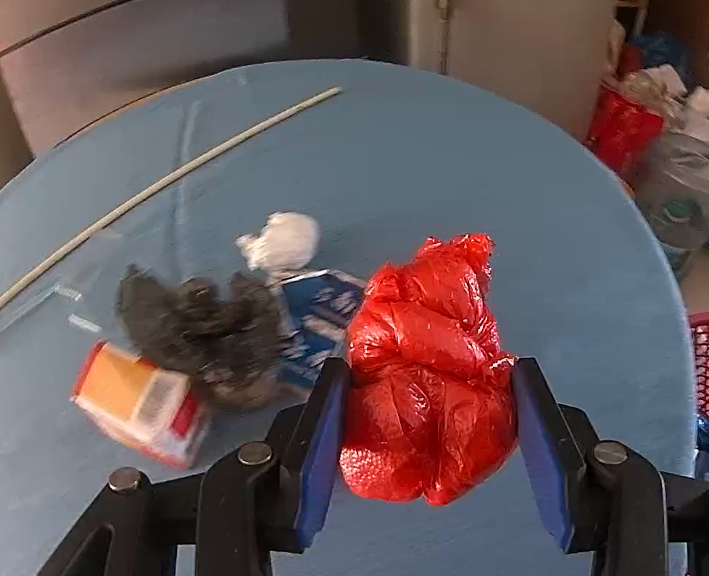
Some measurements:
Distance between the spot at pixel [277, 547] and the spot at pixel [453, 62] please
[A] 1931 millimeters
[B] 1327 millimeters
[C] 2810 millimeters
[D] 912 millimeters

D

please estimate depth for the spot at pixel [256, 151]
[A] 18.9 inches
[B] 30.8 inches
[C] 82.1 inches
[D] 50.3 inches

A

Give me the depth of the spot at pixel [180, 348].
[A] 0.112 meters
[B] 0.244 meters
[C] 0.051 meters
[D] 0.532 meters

B

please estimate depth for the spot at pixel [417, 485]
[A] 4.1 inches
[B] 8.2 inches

A

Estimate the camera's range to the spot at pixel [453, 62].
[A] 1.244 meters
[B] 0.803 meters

B

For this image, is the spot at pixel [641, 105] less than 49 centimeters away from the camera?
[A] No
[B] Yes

A

